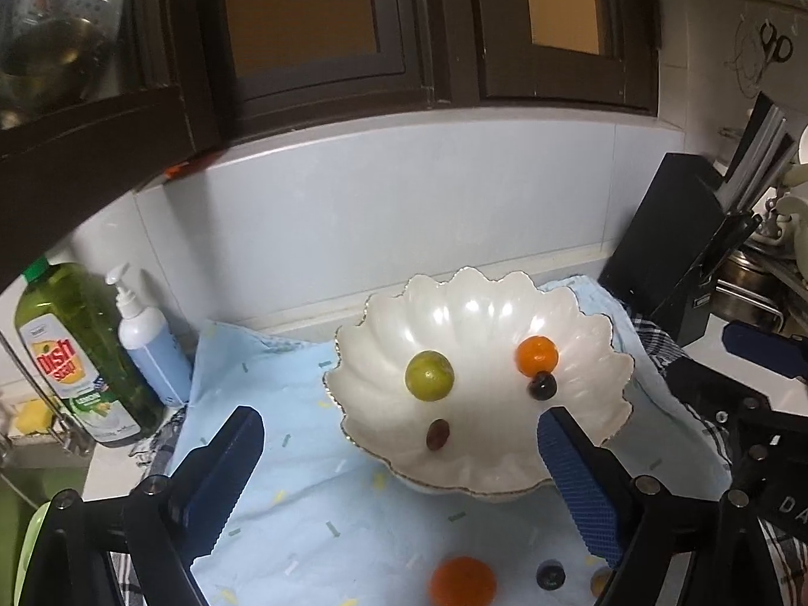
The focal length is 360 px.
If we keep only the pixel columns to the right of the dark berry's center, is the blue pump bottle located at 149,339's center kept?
No.
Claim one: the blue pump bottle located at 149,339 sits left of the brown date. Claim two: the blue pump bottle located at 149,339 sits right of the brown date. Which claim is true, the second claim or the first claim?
The first claim.
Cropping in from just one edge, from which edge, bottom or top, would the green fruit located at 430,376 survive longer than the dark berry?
Bottom.
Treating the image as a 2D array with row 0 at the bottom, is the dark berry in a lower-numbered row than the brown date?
Yes.
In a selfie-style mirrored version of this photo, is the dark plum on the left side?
Yes.
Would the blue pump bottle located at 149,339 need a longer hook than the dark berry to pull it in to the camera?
Yes.
